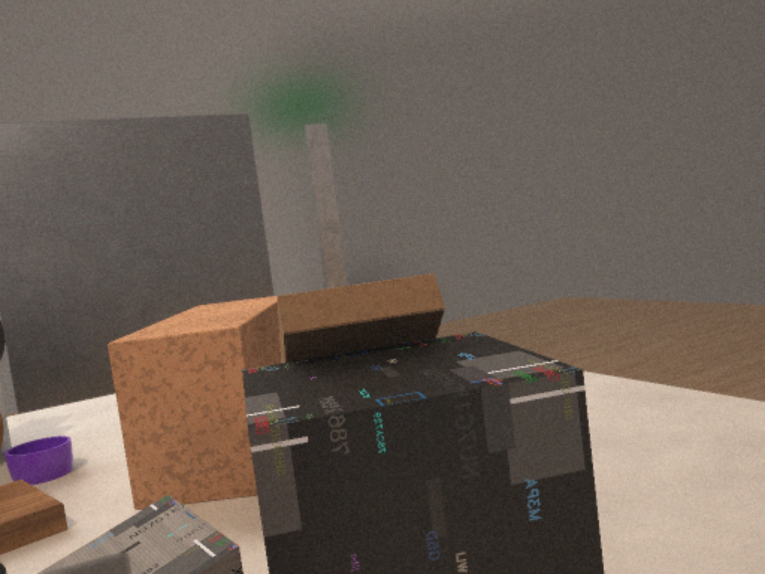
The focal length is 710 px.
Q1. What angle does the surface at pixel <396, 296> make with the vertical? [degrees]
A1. 38

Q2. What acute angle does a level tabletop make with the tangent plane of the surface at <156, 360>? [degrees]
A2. 90

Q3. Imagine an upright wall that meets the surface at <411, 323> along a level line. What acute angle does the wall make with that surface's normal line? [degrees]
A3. 38

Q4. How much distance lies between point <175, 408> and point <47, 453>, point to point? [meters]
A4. 0.132

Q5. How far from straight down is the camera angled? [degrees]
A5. 85

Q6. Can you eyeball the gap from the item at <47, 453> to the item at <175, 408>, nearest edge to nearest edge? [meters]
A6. 0.072

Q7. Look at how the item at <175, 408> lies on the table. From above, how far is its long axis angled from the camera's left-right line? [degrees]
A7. 89

